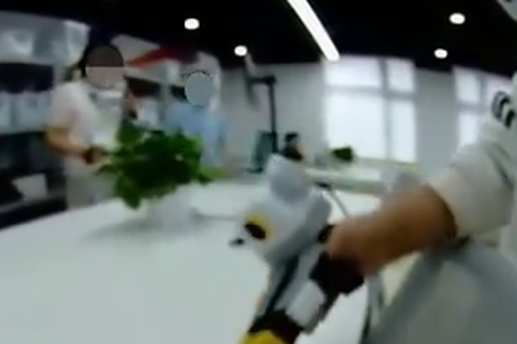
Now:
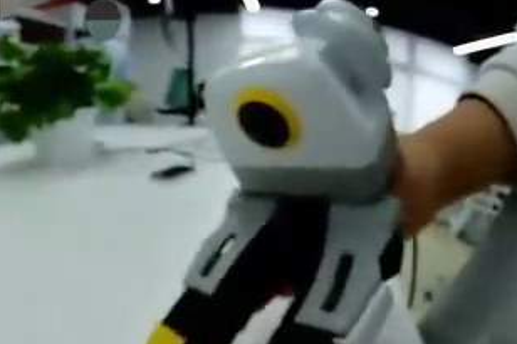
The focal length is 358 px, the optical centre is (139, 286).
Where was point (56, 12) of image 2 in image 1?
[151, 68]
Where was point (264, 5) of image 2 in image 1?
[343, 53]
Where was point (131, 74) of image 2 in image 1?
[224, 126]
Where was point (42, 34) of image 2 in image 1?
[141, 89]
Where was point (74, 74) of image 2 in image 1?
[175, 162]
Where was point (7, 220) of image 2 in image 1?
[134, 270]
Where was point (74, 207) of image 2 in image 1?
[176, 264]
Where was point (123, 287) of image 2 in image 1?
[201, 311]
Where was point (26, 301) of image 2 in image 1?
[152, 314]
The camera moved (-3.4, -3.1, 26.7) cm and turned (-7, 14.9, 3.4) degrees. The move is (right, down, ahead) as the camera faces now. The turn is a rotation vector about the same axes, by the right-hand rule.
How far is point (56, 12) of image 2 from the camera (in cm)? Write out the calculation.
Match in image 1: (151, 68)
Lens distortion: too large to triangulate
Depth by eye ≈ 270.4 cm
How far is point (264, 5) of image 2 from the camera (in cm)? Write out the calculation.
Match in image 1: (343, 53)
Lens distortion: too large to triangulate
Depth by eye ≈ 368.5 cm
